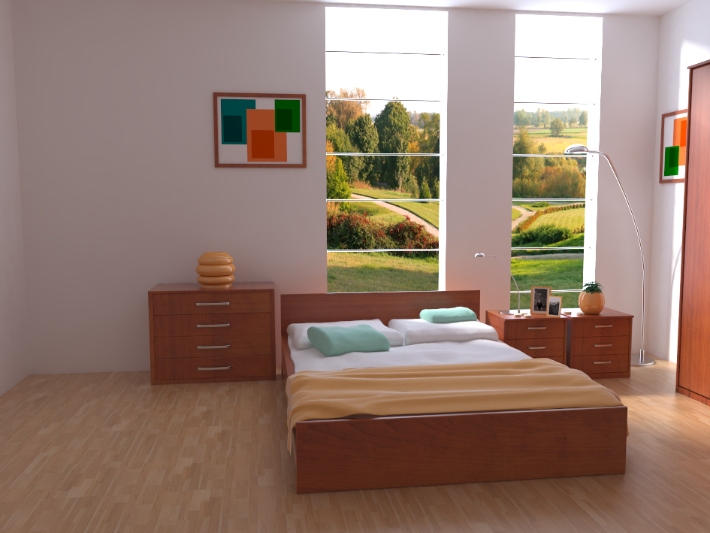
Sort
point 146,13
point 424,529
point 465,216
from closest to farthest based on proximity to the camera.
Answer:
point 424,529 < point 146,13 < point 465,216

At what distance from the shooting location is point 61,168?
456cm

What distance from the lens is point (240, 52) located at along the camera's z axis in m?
4.65

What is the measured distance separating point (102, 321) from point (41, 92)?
1.61 metres

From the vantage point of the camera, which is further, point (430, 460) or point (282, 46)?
point (282, 46)

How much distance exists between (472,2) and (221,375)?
3.12 m

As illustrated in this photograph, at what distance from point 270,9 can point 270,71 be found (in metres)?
0.42

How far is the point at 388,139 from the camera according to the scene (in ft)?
22.8

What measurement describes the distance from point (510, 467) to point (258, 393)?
1.84 metres

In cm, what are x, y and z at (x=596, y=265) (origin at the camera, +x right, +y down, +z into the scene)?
(188, -1, 517)

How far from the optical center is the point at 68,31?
14.7 feet

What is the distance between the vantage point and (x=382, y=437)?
272 cm

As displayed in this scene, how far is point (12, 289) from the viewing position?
435 cm

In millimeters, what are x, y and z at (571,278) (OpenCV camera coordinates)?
(2268, 126, 6984)

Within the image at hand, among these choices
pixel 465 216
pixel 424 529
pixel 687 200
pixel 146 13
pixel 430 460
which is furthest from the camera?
pixel 465 216

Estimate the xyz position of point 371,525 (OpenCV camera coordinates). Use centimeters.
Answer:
(6, 94, 243)

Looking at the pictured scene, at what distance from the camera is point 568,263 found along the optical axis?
698 centimetres

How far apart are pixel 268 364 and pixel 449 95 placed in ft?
7.67

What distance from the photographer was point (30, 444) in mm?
3270

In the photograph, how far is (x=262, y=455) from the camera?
311cm

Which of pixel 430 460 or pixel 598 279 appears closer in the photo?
pixel 430 460

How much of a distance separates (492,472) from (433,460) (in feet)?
0.86

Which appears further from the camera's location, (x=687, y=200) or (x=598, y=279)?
(x=598, y=279)
